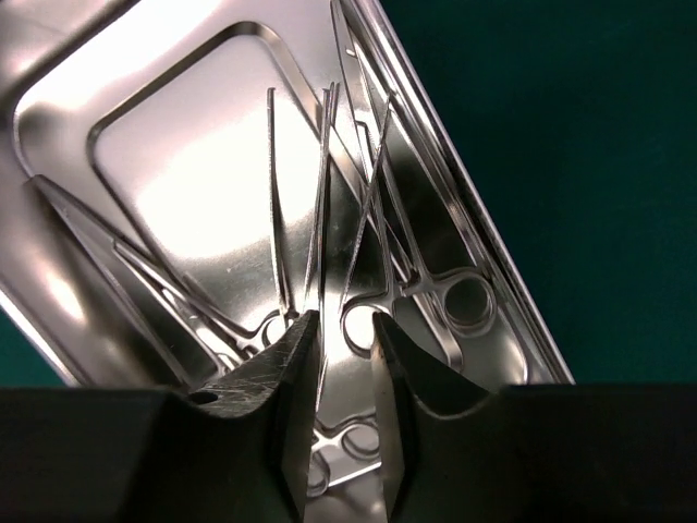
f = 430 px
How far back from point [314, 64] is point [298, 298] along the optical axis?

Roughly 1.1 inches.

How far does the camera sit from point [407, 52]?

Roughly 6.0 inches.

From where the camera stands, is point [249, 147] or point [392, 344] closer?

Point [392, 344].

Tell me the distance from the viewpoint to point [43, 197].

Roughly 7.0 inches.

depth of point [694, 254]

Roughly 6.6 inches.

